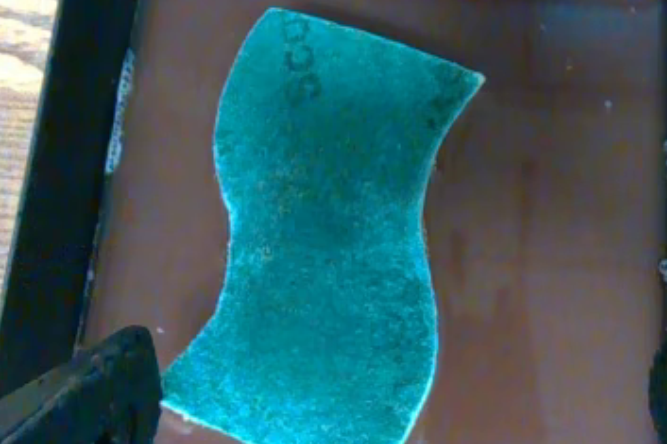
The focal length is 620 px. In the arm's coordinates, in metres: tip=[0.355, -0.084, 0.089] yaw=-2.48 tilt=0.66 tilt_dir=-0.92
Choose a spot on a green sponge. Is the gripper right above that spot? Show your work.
Green sponge: at (301, 373)
Spot straight below the gripper: (398, 325)
Offset right in the picture ≈ -0.026 m
Offset up in the picture ≈ -0.012 m
Picture right, in the arm's axes = (cos(yaw), sin(yaw)) = (cos(-2.48), sin(-2.48)) = (-0.789, -0.614)
Picture up, in the arm's axes = (-sin(yaw), cos(yaw)) = (0.614, -0.789)
Move = offset right * picture right + offset up * picture up = -0.026 * (-0.789, -0.614) + (-0.012) * (0.614, -0.789) = (0.013, 0.025) m
New position = tip + move = (0.355, -0.084) + (0.013, 0.025) = (0.368, -0.059) m
Distance to move = sqrt(0.013^2 + 0.025^2) = 0.028 m
Lined up (within 0.02 m)? 0.028 >= 0.02, so no
